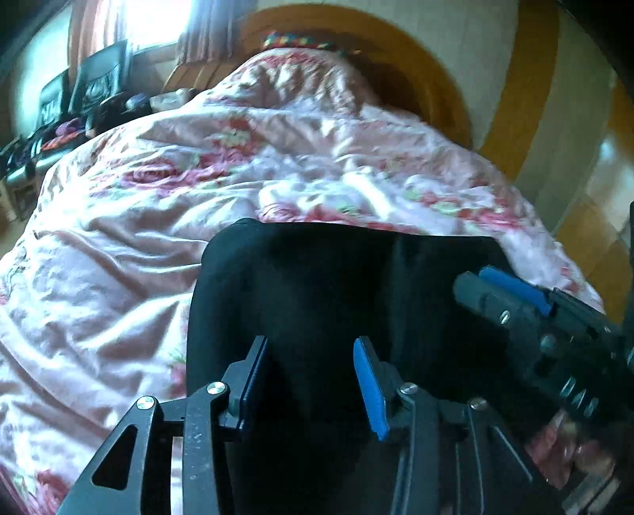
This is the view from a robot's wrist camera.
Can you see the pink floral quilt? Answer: Yes
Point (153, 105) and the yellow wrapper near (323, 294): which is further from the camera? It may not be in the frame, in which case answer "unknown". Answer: unknown
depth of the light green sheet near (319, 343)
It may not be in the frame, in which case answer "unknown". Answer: unknown
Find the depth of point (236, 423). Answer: 0.064 meters
